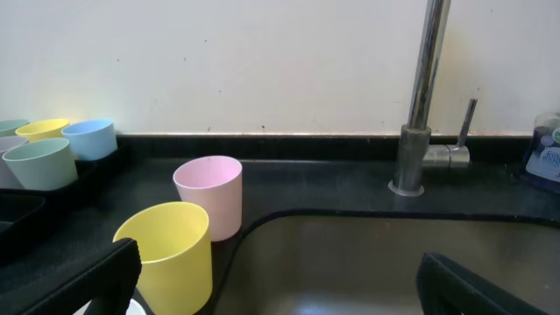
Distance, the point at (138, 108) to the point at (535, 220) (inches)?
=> 24.3 inches
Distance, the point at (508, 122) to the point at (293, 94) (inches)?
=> 14.2 inches
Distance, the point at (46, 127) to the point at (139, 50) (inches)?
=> 8.6 inches
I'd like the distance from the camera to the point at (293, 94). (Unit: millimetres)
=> 475 millimetres
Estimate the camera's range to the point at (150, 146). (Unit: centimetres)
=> 52.5 centimetres
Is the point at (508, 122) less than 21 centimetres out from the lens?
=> nope
